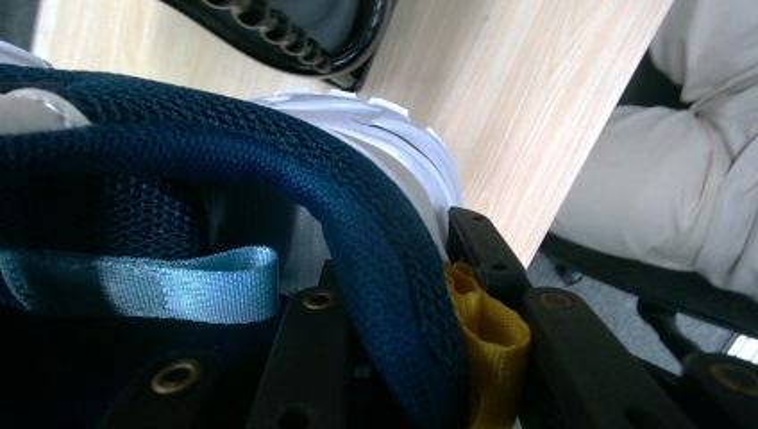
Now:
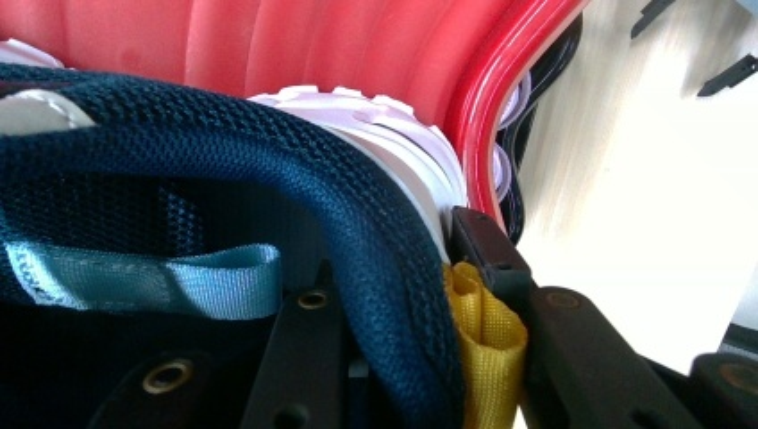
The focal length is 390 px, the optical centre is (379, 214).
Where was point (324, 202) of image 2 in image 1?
moved
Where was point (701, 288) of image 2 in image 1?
[548, 161]
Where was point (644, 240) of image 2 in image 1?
[507, 103]
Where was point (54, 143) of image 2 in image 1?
on the gripper
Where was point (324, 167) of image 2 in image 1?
moved
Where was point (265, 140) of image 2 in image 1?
moved
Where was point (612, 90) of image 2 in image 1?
out of view
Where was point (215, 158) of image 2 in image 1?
on the gripper
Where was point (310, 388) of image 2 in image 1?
on the gripper
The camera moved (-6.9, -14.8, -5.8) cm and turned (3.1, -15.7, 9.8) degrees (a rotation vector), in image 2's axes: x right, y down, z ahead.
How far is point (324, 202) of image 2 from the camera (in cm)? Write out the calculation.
Match in image 1: it moved, so can't triangulate
Depth by eye ≈ 7.0 cm
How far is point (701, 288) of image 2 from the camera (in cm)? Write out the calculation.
Match in image 1: (548, 161)
Lens distortion: small
Corrected for the turn = (548, 161) rotated by (-3.1, 15.7, -9.8) degrees = (681, 132)
Parallax in y = 132 - 288 = -156 px
Pixels from centre = 132 - 214 = -82 px
Depth = (focal length · move down - pixels from centre · move ahead) / parallax = (390 · (-14.8) - (-82) · (-5.8)) / (-156) = (-5772 - 475.6) / (-156) = -6247.6 / (-156) = 40.0 cm
